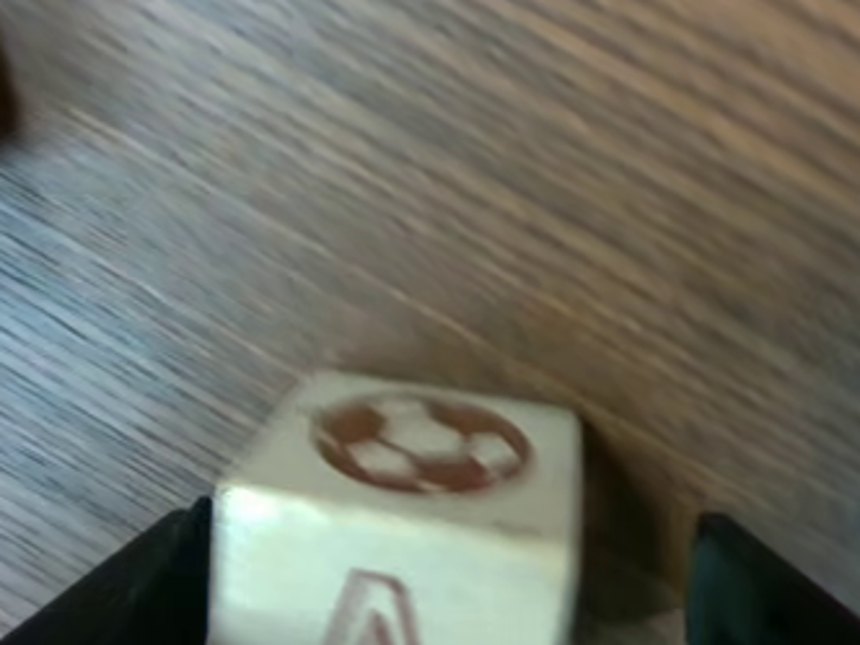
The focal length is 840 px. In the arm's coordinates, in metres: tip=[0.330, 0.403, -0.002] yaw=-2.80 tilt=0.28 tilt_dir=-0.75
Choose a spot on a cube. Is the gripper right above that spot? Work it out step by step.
Cube: at (395, 555)
Spot straight below the gripper: (449, 551)
Error right in the picture ~ -0.001 m
Error up in the picture ~ 0.013 m
Picture right, in the arm's axes = (cos(yaw), sin(yaw)) = (cos(-2.80), sin(-2.80)) = (-0.942, -0.335)
Picture up, in the arm's axes = (-sin(yaw), cos(yaw)) = (0.335, -0.942)
Move = error right * picture right + error up * picture up = -0.001 * (-0.942, -0.335) + 0.013 * (0.335, -0.942) = (0.005, -0.012) m
New position = tip + move = (0.330, 0.403) + (0.005, -0.012) = (0.335, 0.391) m
Distance to move = sqrt(0.005**2 + (-0.012)**2) = 0.013 m
Lined up (within 0.02 m)? 0.013 < 0.02, so yes
